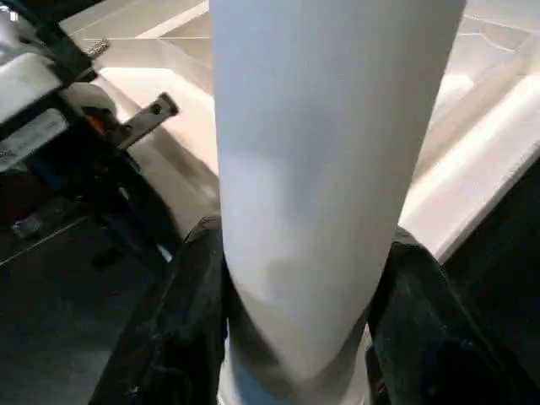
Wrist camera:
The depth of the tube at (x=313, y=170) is five centimetres.
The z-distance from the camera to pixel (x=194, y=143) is twenty-nine centimetres.
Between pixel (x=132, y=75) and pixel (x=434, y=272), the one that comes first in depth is pixel (x=434, y=272).
